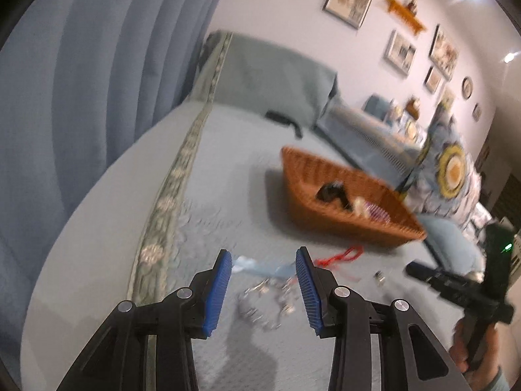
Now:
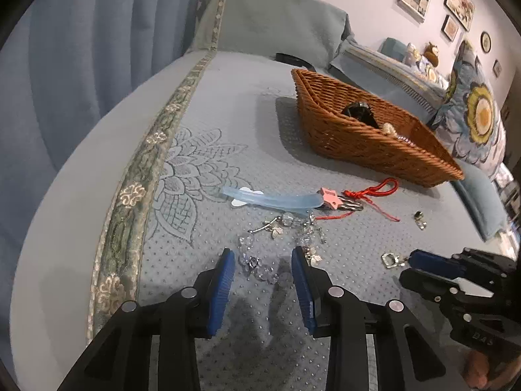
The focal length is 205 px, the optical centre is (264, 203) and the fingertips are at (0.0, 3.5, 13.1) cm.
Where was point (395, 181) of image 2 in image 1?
[360, 248]
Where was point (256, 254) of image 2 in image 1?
[249, 305]
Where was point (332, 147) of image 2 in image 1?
[309, 223]
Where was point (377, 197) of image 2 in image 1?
[343, 262]
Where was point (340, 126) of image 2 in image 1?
[315, 212]
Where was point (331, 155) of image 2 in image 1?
[309, 227]
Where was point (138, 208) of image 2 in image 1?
[159, 265]
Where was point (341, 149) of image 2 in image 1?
[317, 225]
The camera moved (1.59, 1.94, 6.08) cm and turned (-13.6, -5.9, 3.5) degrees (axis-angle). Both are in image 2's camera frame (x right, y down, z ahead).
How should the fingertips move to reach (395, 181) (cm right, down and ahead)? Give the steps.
Match in image 1: (360, 248)
Lens distortion: too large to triangulate
Estimated depth: about 22.1 cm
Right of the camera: about 16.6 cm
Down from the camera: about -2.7 cm
Offset = (right, down, depth) - fingertips = (16.6, -2.7, 22.1) - (0.0, 3.5, 13.1) = (16.6, -6.2, 9.0) cm
Between the fingers? no
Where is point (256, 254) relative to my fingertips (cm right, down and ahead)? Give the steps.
Match in image 1: (249, 305)
Lens distortion: small
Without the rotation = (249, 305) rotated by (13.6, 5.9, -3.5) degrees = (275, 250)
Disparity in x = 275 - 256 = 19 px
Pixels from centre = 275 - 264 = 11 px
Depth = (focal length * move right - pixels from centre * move ahead) / disparity = (205 * 1.59 - 11 * 6.08) / 19 = (325.95 - 66.88) / 19 = 259.07 / 19 = 13.6 cm
Right of the camera = (x - centre x) * depth / focal length = (256 - 264) * 13.6 / 205 = -0.5 cm
Down from the camera = (y - centre y) * depth / focal length = (254 - 203) * 13.6 / 205 = 3.4 cm
Offset = (right, down, depth) - fingertips = (-0.5, 3.4, 13.6) - (0.0, 3.5, 13.1) = (-0.5, -0.1, 0.5) cm
Between the fingers? maybe
